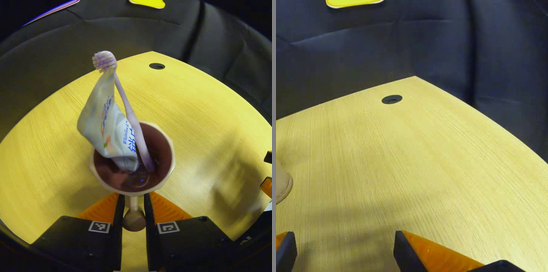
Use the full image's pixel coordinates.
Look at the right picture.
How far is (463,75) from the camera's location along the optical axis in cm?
64.3

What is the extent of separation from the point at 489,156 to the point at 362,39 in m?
0.44

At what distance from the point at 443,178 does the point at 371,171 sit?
0.353 ft

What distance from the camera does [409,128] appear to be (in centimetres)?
37.2

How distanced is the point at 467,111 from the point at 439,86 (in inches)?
11.59

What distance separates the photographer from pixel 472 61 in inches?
22.97

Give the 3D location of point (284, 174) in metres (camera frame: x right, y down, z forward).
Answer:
(-0.199, 0.070, 0.262)

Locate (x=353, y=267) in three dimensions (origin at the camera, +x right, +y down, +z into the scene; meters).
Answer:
(-0.047, 0.155, 0.158)

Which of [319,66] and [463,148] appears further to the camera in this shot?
[319,66]

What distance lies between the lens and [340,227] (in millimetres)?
204

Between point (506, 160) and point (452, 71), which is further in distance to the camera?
point (452, 71)

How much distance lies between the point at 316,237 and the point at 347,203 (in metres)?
0.07

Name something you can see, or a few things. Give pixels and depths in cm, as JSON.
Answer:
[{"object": "coaster", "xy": [277, 196], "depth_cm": 24.0}, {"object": "bench", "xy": [432, 170], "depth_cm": 27.5}]

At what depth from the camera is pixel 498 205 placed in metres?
0.21

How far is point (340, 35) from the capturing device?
0.43 meters

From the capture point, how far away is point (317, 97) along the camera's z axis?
52.5cm

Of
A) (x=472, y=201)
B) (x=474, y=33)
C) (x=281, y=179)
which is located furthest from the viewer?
(x=474, y=33)

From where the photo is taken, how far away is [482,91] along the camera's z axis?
0.58m
